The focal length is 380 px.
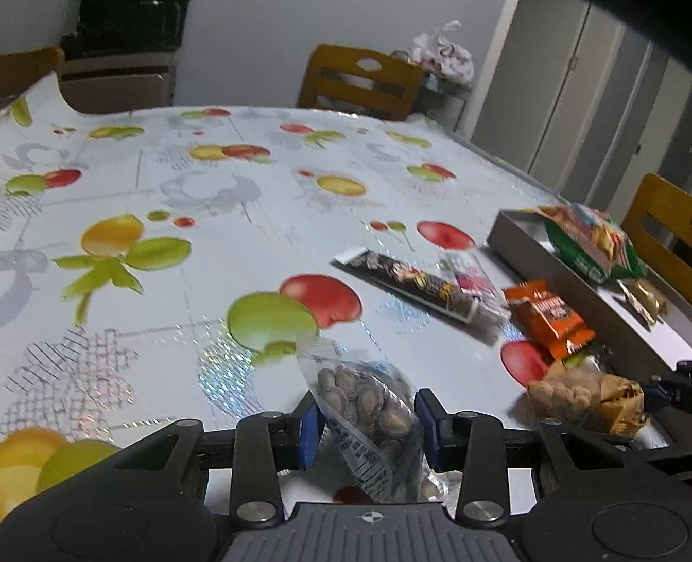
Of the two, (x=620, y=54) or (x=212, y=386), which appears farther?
(x=620, y=54)

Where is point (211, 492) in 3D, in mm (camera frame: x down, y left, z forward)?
(85, 57, 134)

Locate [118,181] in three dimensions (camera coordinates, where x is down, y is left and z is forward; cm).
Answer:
(-10.4, 23.4, 33.6)

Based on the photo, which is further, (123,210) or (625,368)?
(123,210)

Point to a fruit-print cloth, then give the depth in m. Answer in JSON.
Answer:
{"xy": [184, 200], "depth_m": 0.326}

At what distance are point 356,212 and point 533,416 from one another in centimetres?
24.7

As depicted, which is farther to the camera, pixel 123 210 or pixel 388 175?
pixel 388 175

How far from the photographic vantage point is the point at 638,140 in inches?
101.44

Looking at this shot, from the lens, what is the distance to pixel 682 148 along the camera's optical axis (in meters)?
2.433

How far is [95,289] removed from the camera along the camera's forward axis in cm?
21.3

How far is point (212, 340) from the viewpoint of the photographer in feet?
0.668

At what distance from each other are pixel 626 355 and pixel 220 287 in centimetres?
30.4

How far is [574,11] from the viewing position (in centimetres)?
177.6

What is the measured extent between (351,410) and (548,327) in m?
0.188

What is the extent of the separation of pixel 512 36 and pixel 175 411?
312.0cm

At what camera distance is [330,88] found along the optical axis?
1.391 m

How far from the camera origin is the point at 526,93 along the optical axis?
2.305m

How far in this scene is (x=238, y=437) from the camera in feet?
0.292
